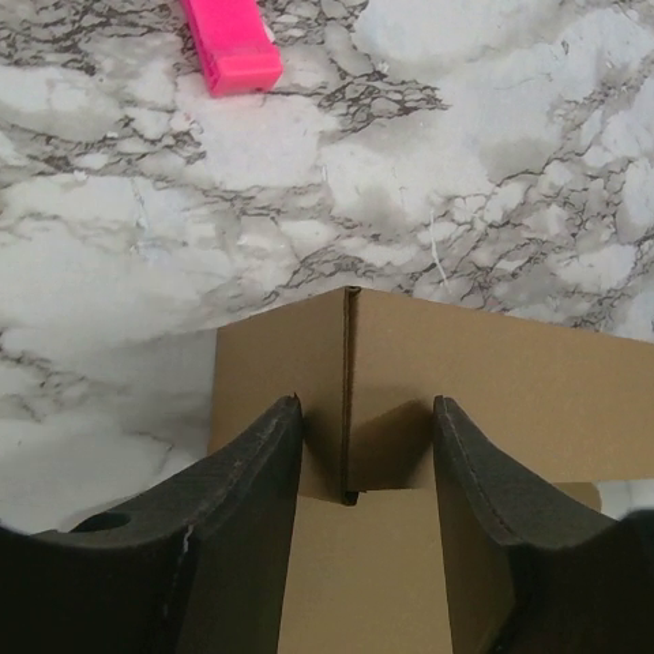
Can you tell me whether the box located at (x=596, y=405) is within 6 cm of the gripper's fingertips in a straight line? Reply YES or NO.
NO

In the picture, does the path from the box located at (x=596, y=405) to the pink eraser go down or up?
Up

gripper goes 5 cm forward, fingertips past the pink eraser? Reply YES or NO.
NO

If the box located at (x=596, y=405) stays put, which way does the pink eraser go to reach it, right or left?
Right

